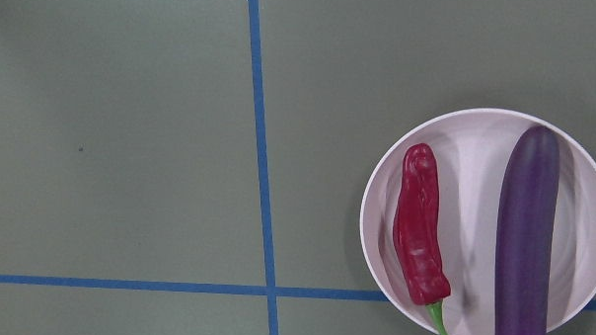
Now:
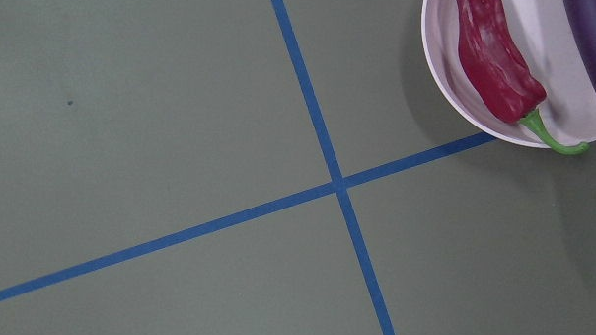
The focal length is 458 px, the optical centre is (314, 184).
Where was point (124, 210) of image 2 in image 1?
[102, 250]
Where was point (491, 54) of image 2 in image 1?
[413, 243]
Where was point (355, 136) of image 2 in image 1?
[294, 257]
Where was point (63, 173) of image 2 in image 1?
[64, 203]
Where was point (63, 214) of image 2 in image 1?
[57, 235]
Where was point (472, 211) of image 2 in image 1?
out of view
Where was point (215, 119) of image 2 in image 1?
[188, 202]
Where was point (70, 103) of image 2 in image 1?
[80, 150]
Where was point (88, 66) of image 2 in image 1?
[101, 124]
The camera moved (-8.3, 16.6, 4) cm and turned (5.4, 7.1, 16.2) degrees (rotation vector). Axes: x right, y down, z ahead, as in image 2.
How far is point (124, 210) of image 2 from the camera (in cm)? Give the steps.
Match in image 1: (102, 250)
Lens distortion: small
Corrected for the turn = (102, 250) rotated by (-5.4, -7.1, -16.2) degrees = (59, 371)
Parallax in y = 371 − 210 = 161 px
Pixels from centre = 371 − 184 = 187 px
Depth = (focal length × move down − pixels from centre × move ahead) / parallax = (458 × 16.6 − 187 × 4) / 161 = (7602.8 − 748) / 161 = 6854.8 / 161 = 42.6 cm
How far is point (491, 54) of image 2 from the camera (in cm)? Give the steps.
Match in image 1: (413, 243)
Lens distortion: small
Corrected for the turn = (413, 243) rotated by (-5.4, -7.1, -16.2) degrees = (375, 263)
Parallax in y = 263 − 54 = 209 px
Pixels from centre = 263 − 184 = 79 px
Depth = (focal length × move down − pixels from centre × move ahead) / parallax = (458 × 16.6 − 79 × 4) / 209 = (7602.8 − 316) / 209 = 7286.8 / 209 = 34.9 cm
